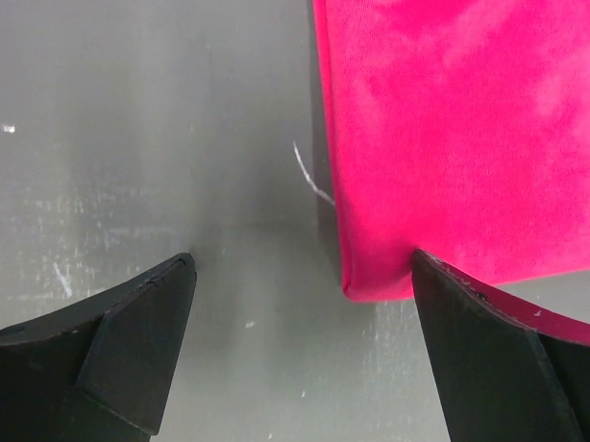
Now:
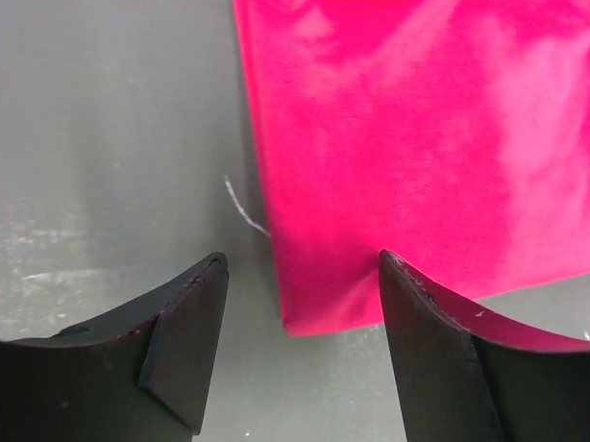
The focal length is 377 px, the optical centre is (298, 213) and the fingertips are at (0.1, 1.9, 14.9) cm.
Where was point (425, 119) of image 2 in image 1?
[498, 90]
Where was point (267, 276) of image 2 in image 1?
[329, 242]
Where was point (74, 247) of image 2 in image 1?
[150, 204]
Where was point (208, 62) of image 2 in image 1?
[282, 28]
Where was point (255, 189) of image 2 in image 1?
[322, 157]
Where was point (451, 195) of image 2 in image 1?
[520, 169]
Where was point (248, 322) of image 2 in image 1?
[308, 287]
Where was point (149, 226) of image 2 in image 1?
[218, 188]
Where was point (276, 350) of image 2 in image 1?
[334, 315]
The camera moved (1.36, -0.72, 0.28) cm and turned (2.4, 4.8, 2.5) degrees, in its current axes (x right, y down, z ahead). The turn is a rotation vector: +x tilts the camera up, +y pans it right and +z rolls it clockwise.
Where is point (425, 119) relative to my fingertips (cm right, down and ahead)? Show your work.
Match in image 1: (498, 90)
Lens distortion: small, but the point shifts too little to triangulate reliably
Depth ≈ 16.1 cm
Right of the camera = (x − centre x) × depth ÷ focal length = (425 − 298) × 16.1 ÷ 377 = 5.4 cm
Down from the camera = (y − centre y) × depth ÷ focal length = (119 − 213) × 16.1 ÷ 377 = -4.0 cm
Offset = (right, down, depth) − fingertips = (5.4, -4.0, 16.1) − (0.1, 1.9, 14.9) = (5.3, -5.9, 1.2) cm
If I closed now, would that point be between the fingertips? no
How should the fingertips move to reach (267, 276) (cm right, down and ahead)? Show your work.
Match in image 1: (329, 242)
Lens distortion: small
With the camera's turn undone = (329, 242) rotated by (-2.4, -4.8, -2.5) degrees = (299, 257)
Shift in x = 299 − 267 = 32 px
Pixels from centre = 299 − 298 = 1 px
Depth = (focal length × move right − pixels from centre × move ahead) ÷ shift = (377 × 1.36 − 1 × 0.28) ÷ 32 = (512.72 − 0.28) ÷ 32 = 512.44 ÷ 32 = 16.0 cm
Right of the camera = (x − centre x) × depth ÷ focal length = (267 − 298) × 16.0 ÷ 377 = -1.3 cm
Down from the camera = (y − centre y) × depth ÷ focal length = (276 − 213) × 16.0 ÷ 377 = 2.7 cm
Offset = (right, down, depth) − fingertips = (-1.3, 2.7, 16.0) − (0.1, 1.9, 14.9) = (-1.4, 0.8, 1.1) cm
If I closed now, would that point be between the fingertips? maybe
